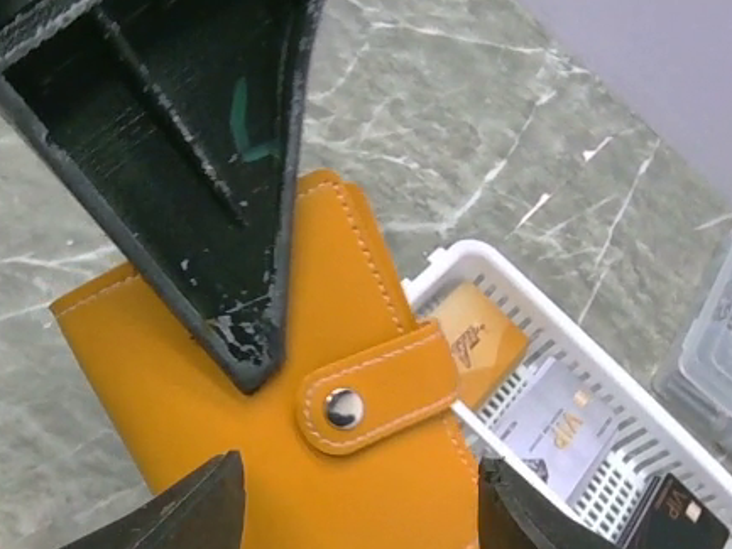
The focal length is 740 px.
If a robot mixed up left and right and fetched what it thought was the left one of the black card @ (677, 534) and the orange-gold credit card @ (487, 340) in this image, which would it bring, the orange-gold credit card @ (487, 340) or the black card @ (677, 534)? The black card
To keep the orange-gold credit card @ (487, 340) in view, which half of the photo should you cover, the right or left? Left
